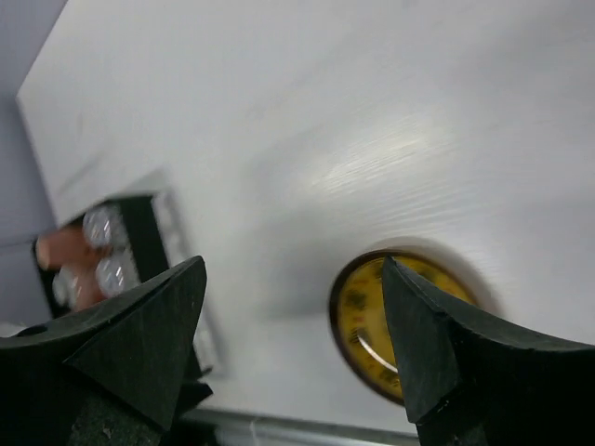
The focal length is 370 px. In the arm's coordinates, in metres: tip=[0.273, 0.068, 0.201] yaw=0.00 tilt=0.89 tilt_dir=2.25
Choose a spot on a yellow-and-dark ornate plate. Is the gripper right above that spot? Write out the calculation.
Yellow-and-dark ornate plate: at (356, 304)
Where the gripper would land: (445, 201)
Offset right in the picture ≈ -0.075 m
Offset up in the picture ≈ -0.110 m
Picture right, in the arm's axes = (cos(yaw), sin(yaw)) = (cos(0.00), sin(0.00)) = (1.000, 0.000)
Picture up, in the arm's axes = (-sin(yaw), cos(yaw)) = (0.000, 1.000)
Move = offset right × picture right + offset up × picture up = -0.075 × (1.000, 0.000) + (-0.110) × (0.000, 1.000) = (-0.075, -0.110) m
Target = tip + move = (0.273, 0.068) + (-0.075, -0.110) = (0.198, -0.042) m
Distance to move = √((-0.075)² + (-0.110)²) = 0.133 m
Lined up (within 0.02 m)? 0.133 ≥ 0.02, so no
